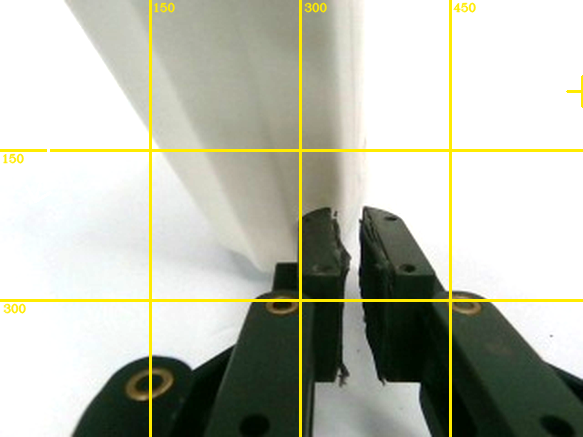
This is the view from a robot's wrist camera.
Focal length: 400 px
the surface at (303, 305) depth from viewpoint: 67 millimeters.
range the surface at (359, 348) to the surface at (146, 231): 83 millimeters.
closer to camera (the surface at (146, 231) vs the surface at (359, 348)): The surface at (359, 348).
